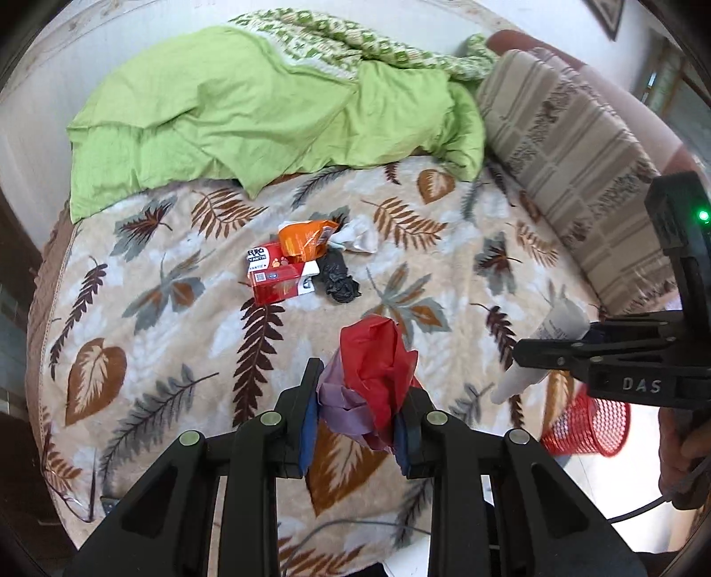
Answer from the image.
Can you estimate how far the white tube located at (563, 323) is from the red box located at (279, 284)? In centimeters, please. 31.3 centimeters.
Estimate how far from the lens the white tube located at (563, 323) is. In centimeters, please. 13.4 centimeters.
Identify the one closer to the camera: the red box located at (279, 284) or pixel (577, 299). The red box located at (279, 284).
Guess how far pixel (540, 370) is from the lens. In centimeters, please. 15.2 centimeters.
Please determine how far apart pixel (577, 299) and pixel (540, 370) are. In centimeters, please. 51.1 centimeters.
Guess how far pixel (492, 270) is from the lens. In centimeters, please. 47.5 centimeters.
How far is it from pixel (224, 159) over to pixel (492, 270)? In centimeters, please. 53.8 centimeters.
